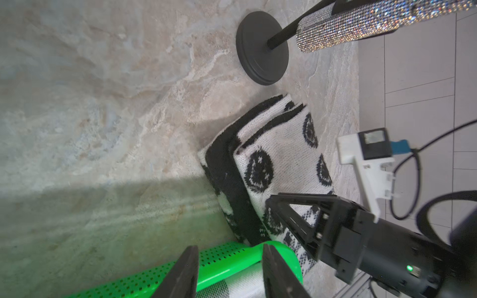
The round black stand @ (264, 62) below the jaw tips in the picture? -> no
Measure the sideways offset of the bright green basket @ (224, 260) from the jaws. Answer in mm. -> 10 mm left
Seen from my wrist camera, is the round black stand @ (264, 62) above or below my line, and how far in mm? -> 87 mm up
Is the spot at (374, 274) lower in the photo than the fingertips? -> yes
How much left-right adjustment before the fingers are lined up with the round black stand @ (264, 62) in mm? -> 50 mm right
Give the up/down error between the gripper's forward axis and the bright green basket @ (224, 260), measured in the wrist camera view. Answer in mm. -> 76 mm down
